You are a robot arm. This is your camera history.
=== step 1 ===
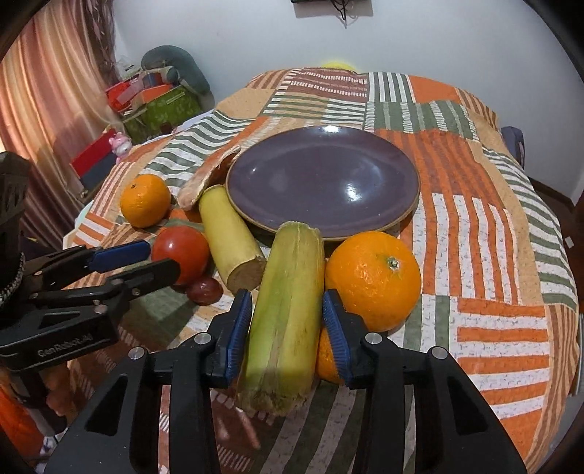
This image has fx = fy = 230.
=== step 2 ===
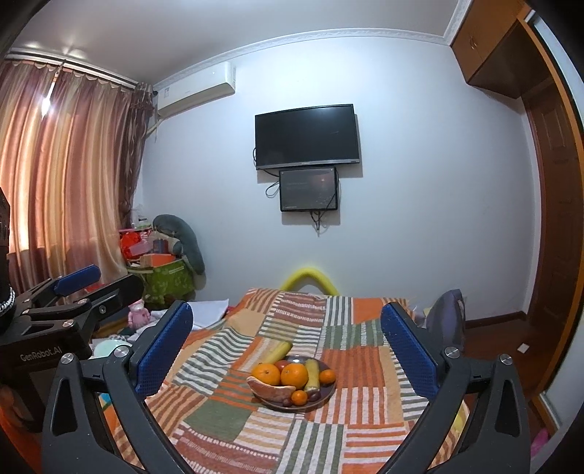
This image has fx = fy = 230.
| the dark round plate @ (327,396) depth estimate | 39 cm. |
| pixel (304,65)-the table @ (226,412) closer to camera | The table @ (226,412). |
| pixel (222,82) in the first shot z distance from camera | 122 cm. |
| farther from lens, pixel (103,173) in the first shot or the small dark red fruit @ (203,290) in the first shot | Pixel (103,173) in the first shot. |
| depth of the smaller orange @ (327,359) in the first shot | 9 cm. |
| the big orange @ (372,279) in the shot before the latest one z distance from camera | 11 cm. |
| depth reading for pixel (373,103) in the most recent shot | 131 cm. |
